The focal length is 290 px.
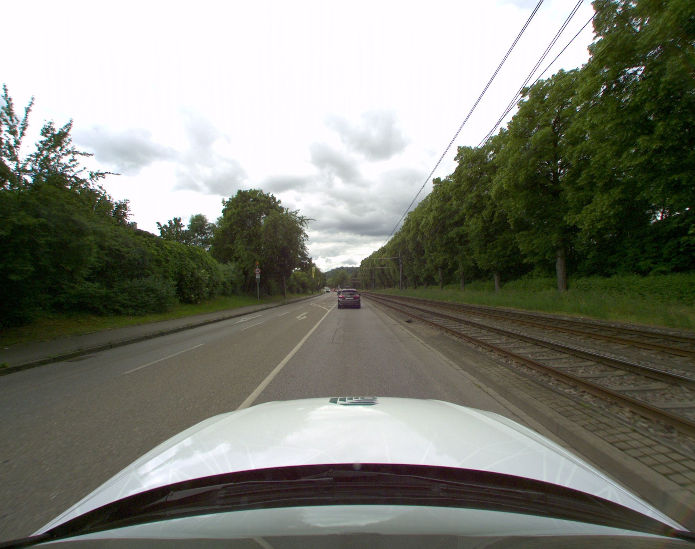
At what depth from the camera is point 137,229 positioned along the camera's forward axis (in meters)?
18.0

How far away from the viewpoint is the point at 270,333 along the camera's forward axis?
397 inches

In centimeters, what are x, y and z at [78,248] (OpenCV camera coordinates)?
(-839, -79, 922)

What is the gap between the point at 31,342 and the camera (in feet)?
29.7

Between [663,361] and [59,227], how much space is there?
15.5m

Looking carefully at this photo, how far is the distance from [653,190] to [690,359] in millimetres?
8986

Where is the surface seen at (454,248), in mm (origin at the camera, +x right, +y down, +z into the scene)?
(12803, -3054, 35184)

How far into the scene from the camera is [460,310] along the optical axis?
1839 cm

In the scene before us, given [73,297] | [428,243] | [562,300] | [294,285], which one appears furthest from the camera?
[294,285]

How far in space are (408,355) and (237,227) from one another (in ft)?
134

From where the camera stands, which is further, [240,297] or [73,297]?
[240,297]

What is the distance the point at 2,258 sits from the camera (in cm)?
798

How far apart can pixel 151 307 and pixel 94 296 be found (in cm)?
291

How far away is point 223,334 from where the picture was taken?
10619mm

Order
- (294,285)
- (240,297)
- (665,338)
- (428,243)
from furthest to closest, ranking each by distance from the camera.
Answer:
1. (294,285)
2. (428,243)
3. (240,297)
4. (665,338)

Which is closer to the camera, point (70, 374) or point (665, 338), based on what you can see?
point (70, 374)

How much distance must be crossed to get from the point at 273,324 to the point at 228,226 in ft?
87.4

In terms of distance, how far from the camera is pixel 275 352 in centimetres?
692

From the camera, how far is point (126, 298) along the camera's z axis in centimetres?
1413

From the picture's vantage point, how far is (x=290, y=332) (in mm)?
10190

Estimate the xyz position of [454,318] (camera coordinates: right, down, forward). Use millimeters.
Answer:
(5085, 2103, 13824)

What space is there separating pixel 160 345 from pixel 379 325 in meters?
7.74

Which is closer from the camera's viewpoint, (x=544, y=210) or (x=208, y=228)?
(x=544, y=210)
